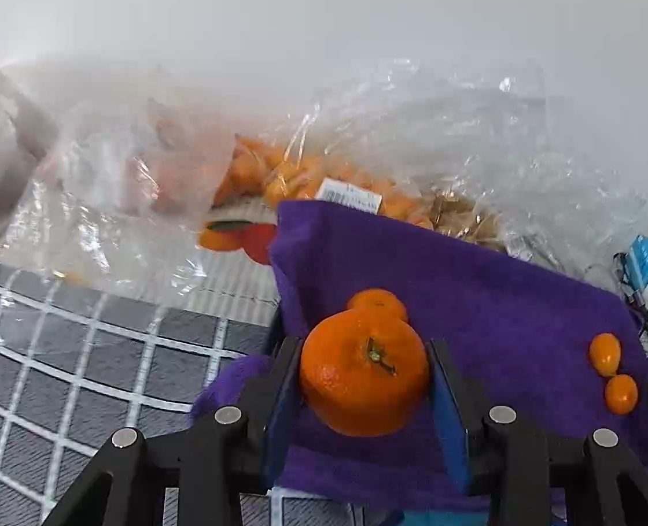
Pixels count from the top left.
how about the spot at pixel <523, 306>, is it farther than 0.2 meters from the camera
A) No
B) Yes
B)
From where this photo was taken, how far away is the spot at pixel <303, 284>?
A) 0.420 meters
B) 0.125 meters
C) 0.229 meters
C)
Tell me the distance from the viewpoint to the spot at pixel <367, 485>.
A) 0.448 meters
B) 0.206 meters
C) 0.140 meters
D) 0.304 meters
C)
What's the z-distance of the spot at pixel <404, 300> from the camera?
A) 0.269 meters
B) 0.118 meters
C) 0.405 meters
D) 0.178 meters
A)
